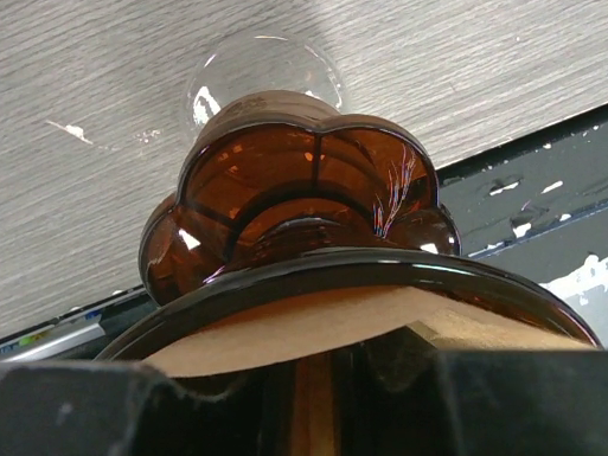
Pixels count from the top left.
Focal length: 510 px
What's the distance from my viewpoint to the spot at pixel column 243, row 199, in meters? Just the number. 0.139
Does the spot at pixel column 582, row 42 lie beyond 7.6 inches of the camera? yes
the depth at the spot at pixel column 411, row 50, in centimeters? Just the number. 26.4
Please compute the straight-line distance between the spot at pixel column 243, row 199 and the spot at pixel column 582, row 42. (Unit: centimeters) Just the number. 23.6
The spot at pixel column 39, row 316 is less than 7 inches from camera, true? no
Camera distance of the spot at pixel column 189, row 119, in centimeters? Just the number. 27.0
